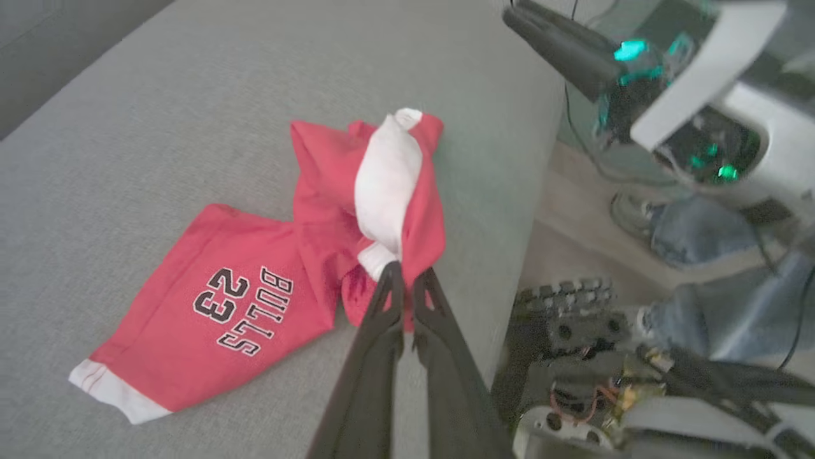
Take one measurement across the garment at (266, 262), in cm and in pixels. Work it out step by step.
Actual size ≈ 14.0 cm
Edge pixels: (210, 204), (330, 328)
Size in pixels = √((330 - 210)² + (328 - 204)²) = 173 px
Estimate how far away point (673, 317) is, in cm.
67.8
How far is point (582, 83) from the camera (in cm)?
20.3
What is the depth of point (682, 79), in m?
0.167
